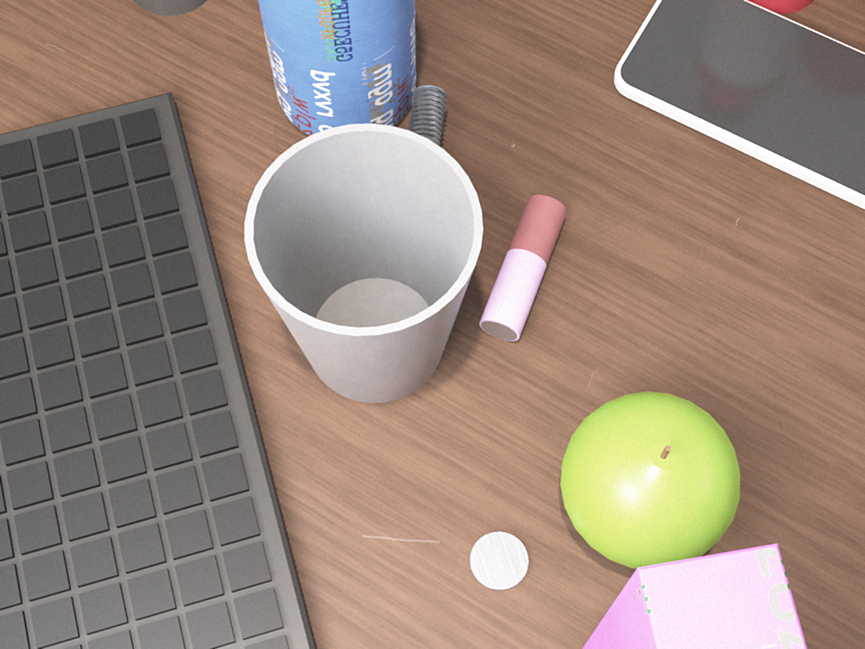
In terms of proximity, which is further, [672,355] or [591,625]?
[672,355]

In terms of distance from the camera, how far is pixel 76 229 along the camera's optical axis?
0.559 m

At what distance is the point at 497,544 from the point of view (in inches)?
20.45

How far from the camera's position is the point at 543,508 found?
0.527 metres

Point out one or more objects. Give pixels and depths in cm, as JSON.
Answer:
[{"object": "battery", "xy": [523, 268], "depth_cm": 55.0}, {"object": "coin", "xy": [499, 561], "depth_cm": 51.7}]

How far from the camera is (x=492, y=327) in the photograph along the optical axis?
54.7 cm

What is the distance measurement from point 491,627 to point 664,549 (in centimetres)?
8.1

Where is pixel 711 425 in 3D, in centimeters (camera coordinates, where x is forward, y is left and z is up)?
(48.6, -10.6, -3.8)

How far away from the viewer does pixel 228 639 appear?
490 mm

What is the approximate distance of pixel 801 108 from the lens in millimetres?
594

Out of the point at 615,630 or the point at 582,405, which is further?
the point at 582,405

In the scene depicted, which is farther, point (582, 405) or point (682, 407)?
point (582, 405)

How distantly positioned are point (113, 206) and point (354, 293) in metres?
0.113

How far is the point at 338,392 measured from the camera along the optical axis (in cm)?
54.4

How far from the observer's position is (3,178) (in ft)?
1.873

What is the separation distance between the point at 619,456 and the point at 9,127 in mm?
327

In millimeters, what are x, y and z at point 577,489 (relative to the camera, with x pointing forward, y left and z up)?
(483, -55, -62)

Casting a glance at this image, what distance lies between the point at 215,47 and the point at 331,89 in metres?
0.096
